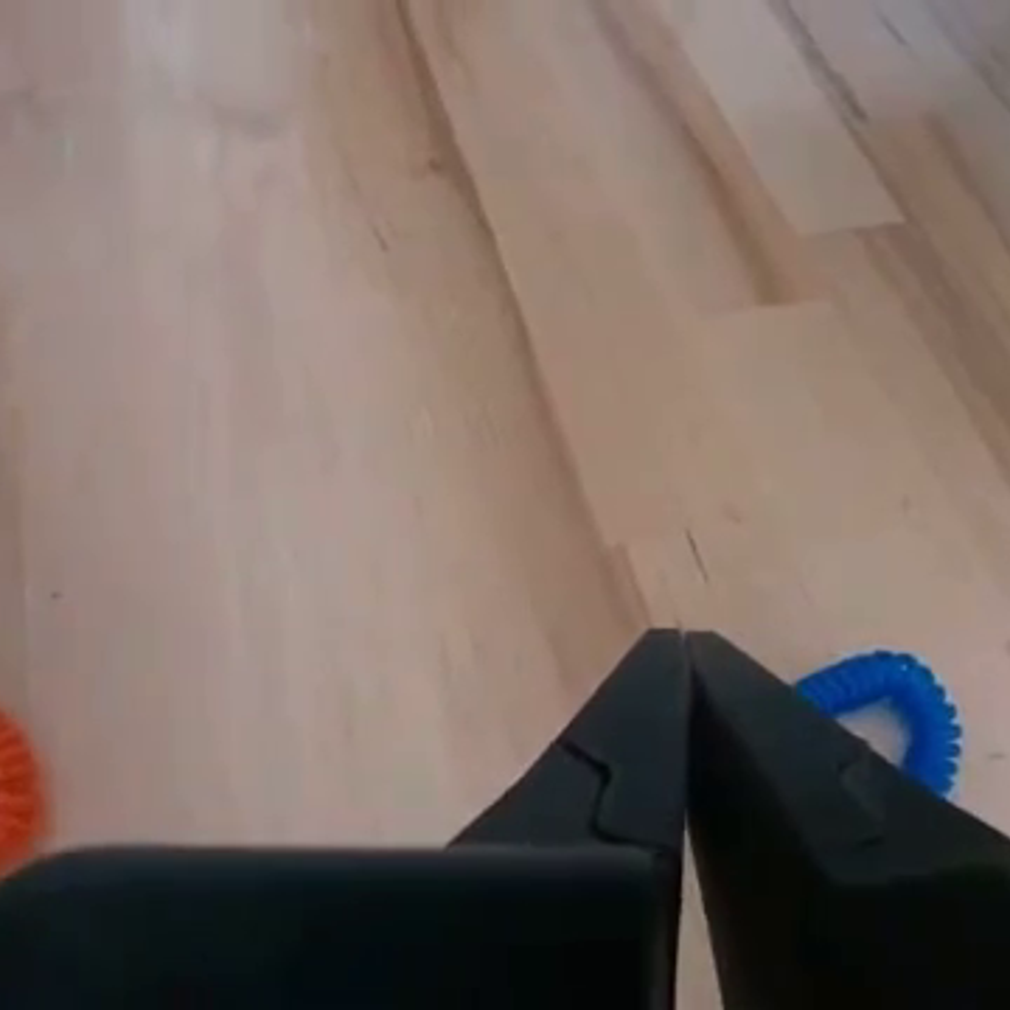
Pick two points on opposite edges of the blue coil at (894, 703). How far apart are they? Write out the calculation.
True span ≈ 3.0 cm
Endpoints: (840, 663), (957, 750)
Span in the image = sqrt((957 - 840)^2 + (750 - 663)^2) = 146 px
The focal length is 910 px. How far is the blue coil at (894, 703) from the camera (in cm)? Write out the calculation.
Distance from the camera = focal length * true span / span in the image = 910 * 3.0 / 146 = 18.7 cm
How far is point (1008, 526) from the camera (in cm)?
23.5
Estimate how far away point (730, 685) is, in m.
0.088
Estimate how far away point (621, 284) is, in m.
0.261
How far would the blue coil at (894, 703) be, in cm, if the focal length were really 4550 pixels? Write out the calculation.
Distance from the camera = focal length * true span / span in the image = 4550 * 3.0 / 146 = 93.5 cm
